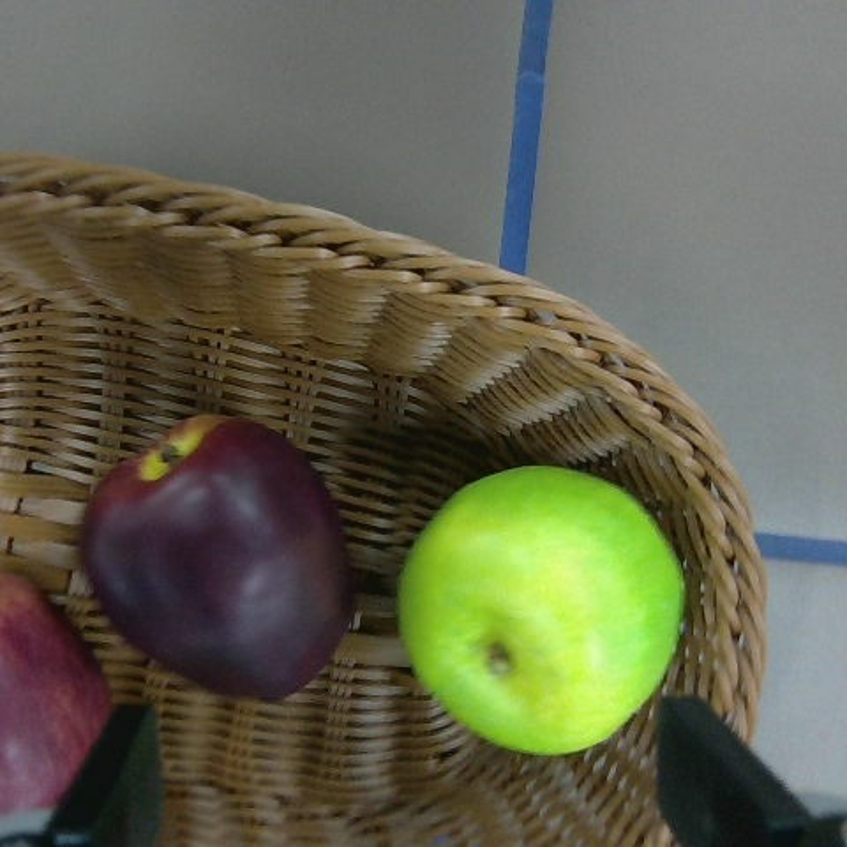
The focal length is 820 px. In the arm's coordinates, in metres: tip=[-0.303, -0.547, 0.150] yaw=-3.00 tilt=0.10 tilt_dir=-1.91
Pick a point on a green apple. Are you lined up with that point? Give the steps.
Green apple: at (498, 644)
Where the gripper would land: (359, 575)
Error right in the picture: about 0.034 m
Error up in the picture: about -0.007 m
Picture right, in the arm's axes = (cos(yaw), sin(yaw)) = (cos(-3.00), sin(-3.00)) = (-0.990, -0.141)
Picture up, in the arm's axes = (-sin(yaw), cos(yaw)) = (0.141, -0.990)
Move = error right * picture right + error up * picture up = 0.034 * (-0.990, -0.141) + (-0.007) * (0.141, -0.990) = (-0.035, 0.002) m
Goal = tip + move = (-0.303, -0.547) + (-0.035, 0.002) = (-0.338, -0.545) m
Length of the move = sqrt((-0.035)^2 + 0.002^2) = 0.035 m
Lined up (within 0.02 m)? 0.035 >= 0.02, so no
